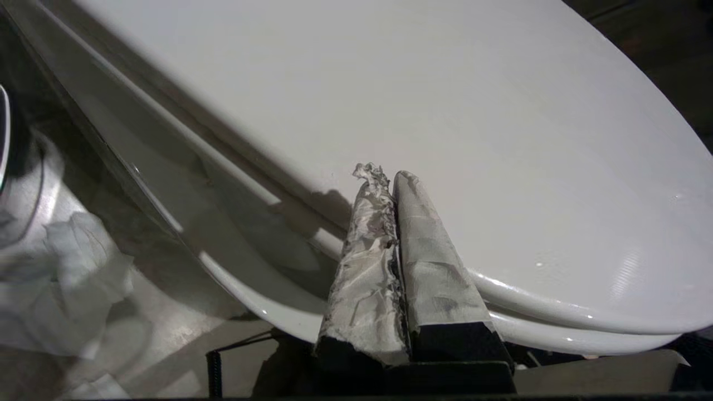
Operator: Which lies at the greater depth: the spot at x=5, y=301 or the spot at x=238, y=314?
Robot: The spot at x=238, y=314.
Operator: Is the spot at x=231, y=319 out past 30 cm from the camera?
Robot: Yes.
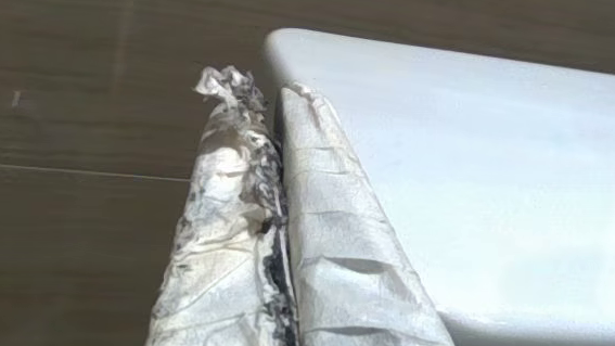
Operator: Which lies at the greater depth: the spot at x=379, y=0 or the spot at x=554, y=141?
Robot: The spot at x=379, y=0.
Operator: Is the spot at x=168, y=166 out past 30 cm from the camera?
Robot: Yes.
